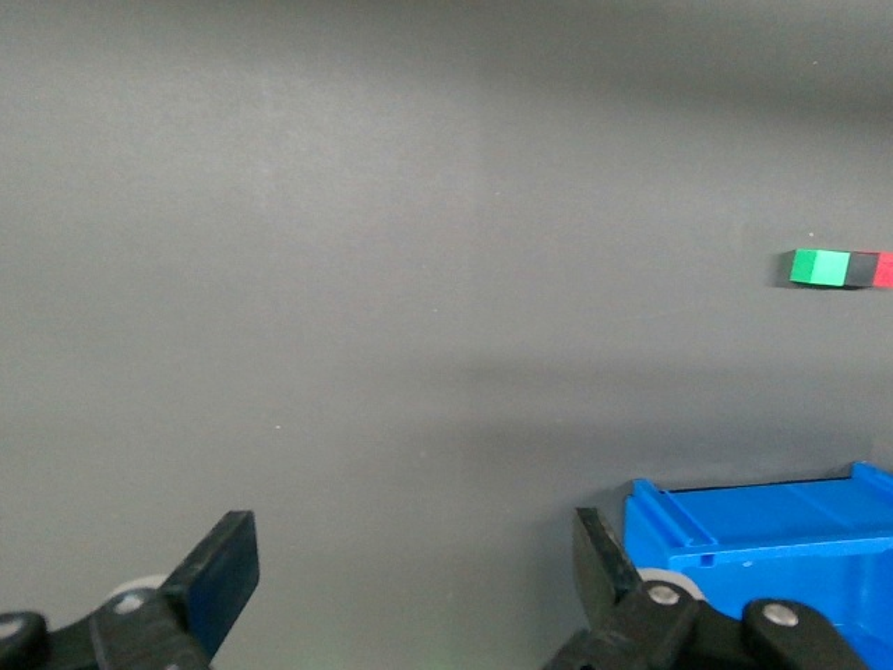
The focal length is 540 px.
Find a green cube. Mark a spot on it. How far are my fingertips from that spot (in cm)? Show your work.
Where the fingertips would meet: at (416, 545), depth ~ 16.4 cm
Green cube: at (816, 265), depth ~ 56.9 cm
Ahead = object depth - fingertip depth = 56.9 - 16.4 = 40.5 cm
Right of the fingertips ~ 39.9 cm
Down from the fingertips ~ -14.2 cm
Total distance = sqrt(ahead**2 + right**2 + down**2) = sqrt(40.5**2 + 39.9**2 + (-14.2)**2) = 58.6 cm
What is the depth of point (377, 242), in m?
0.55
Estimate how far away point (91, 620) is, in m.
0.10
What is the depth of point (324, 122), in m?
0.53
